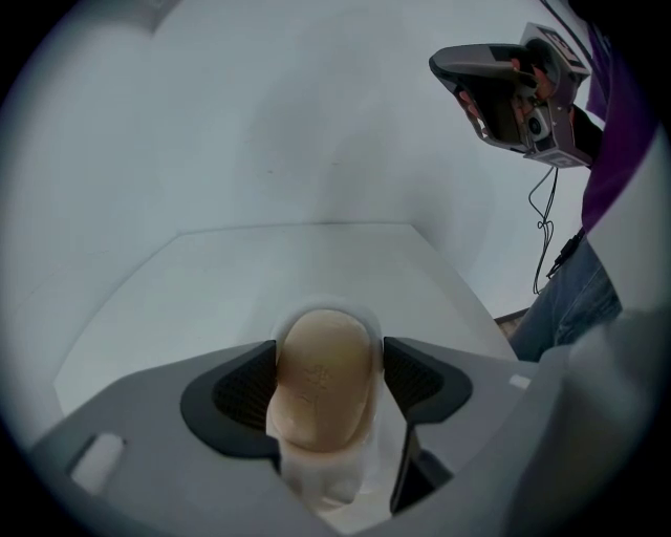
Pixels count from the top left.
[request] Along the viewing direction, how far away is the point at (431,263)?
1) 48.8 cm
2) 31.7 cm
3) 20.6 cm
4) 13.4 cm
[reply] 2)
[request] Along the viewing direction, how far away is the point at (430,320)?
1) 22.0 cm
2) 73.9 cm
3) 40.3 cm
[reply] 1)
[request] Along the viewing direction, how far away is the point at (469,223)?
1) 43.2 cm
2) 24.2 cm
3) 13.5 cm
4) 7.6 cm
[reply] 1)
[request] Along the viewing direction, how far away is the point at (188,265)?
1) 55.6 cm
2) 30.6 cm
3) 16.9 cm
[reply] 2)
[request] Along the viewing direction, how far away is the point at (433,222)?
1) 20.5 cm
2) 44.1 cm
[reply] 2)
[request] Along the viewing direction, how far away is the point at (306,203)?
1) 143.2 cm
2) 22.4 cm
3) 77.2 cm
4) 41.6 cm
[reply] 4)
